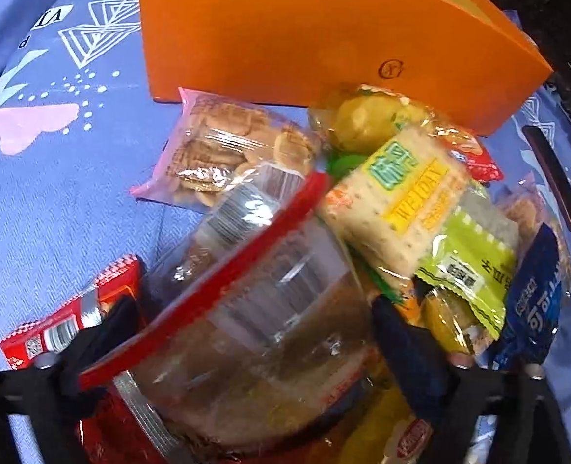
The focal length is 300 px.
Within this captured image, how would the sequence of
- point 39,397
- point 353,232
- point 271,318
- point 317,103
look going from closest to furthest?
1. point 39,397
2. point 271,318
3. point 353,232
4. point 317,103

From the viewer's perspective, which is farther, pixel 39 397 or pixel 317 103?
pixel 317 103

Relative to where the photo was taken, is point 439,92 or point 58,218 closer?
point 58,218

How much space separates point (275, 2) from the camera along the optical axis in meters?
0.122

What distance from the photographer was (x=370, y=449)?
0.098 meters

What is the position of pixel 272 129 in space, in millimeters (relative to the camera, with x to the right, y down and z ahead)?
(-6, -55, 157)

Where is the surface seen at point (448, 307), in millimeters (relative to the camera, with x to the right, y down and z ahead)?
(83, 38, 133)

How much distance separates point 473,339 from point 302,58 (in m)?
0.191

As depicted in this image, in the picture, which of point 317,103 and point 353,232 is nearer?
point 353,232

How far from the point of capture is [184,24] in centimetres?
12.6

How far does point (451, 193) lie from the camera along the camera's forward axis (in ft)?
0.443

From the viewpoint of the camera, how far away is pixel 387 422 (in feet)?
0.338

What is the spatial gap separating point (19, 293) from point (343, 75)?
0.241 meters

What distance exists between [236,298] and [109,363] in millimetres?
42

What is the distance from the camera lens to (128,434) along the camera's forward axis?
0.306ft

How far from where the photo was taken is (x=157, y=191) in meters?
0.147

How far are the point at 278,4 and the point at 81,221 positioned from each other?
0.160 m

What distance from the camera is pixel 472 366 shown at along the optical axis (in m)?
0.068

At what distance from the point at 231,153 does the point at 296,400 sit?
4.62 inches

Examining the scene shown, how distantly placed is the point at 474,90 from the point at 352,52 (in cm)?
11.9

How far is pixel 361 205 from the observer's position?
12.0cm

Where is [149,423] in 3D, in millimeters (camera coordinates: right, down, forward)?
(-50, 75, 91)

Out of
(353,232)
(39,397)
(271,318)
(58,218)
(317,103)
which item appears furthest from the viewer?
(317,103)
